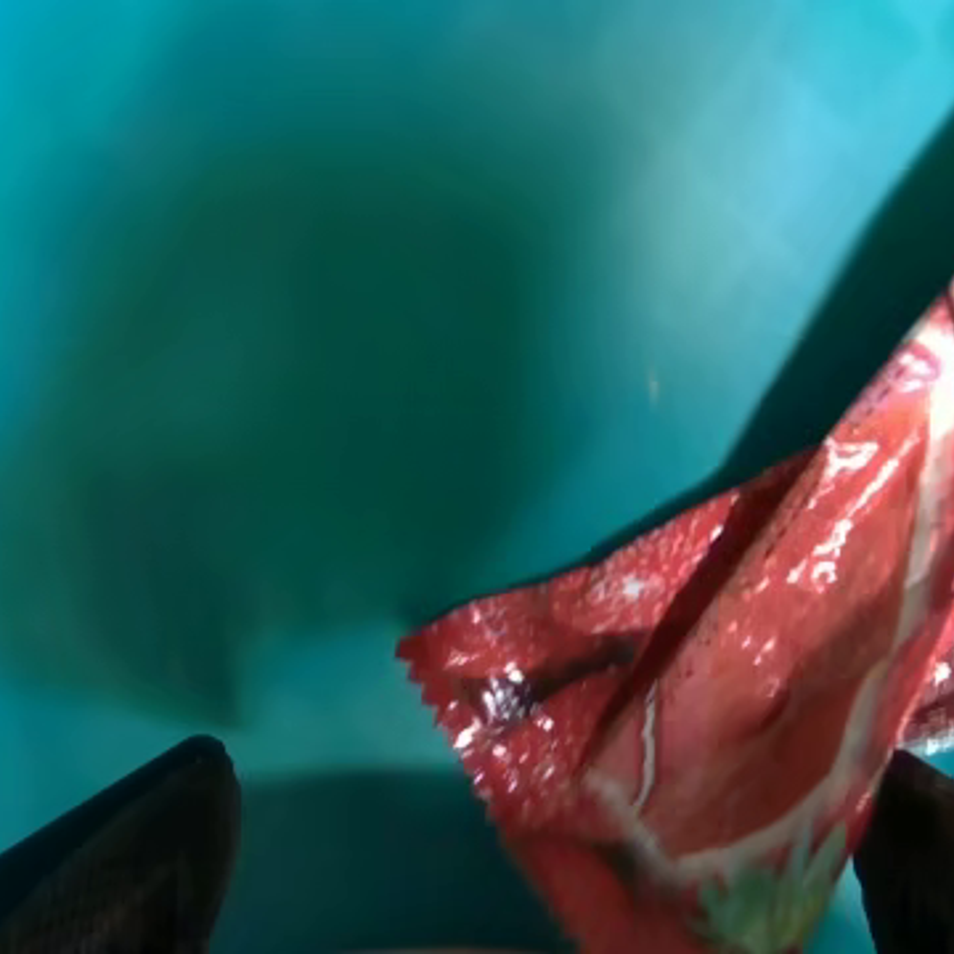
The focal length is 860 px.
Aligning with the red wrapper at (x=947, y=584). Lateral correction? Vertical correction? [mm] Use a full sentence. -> Getting the TCP in line with the red wrapper at (x=947, y=584) takes 42 millimeters to the right and 23 millimeters up.
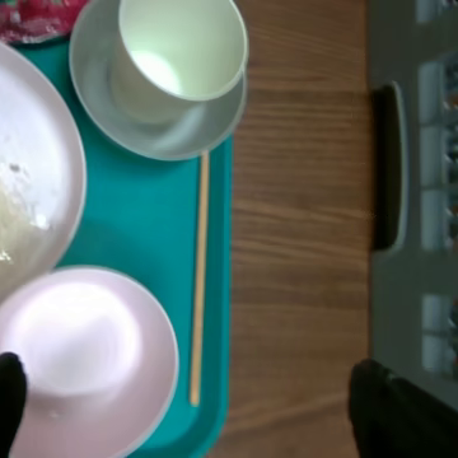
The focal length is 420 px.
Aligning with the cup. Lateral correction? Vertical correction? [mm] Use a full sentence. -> Getting the TCP in line with the cup takes 6 millimeters to the left and 63 millimeters up.
